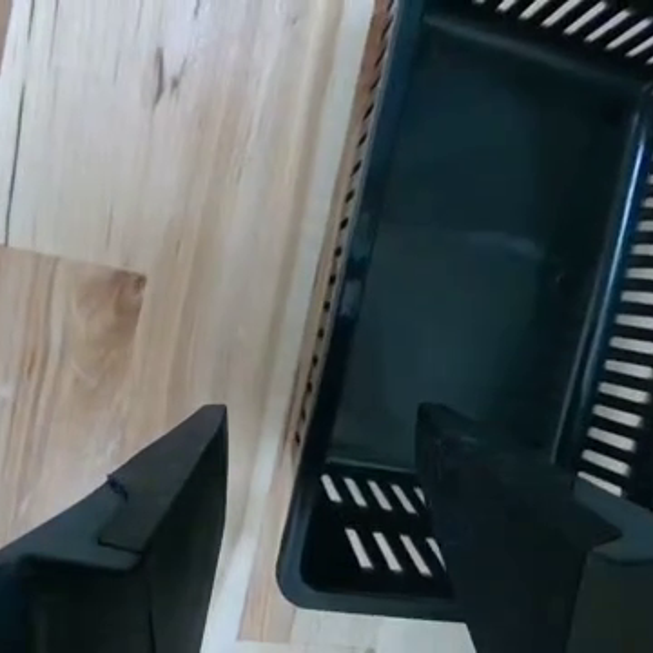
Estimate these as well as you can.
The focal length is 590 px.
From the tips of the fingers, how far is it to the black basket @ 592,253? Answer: ~4.6 in
